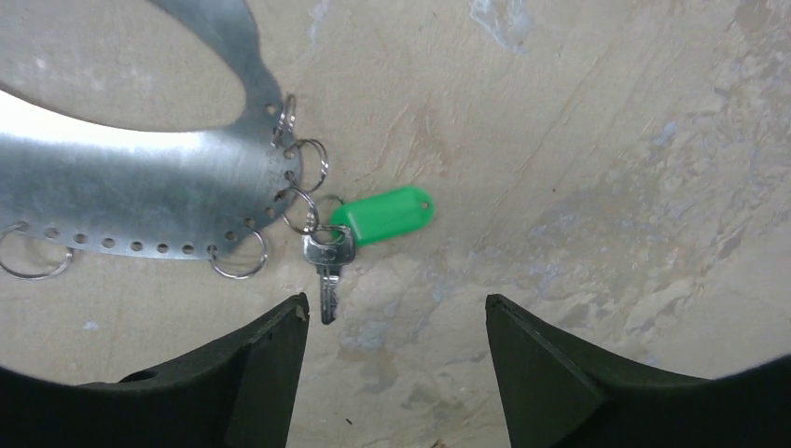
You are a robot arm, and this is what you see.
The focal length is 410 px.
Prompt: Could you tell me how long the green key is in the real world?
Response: 4.1 centimetres

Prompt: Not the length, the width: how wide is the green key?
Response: 2.0 centimetres

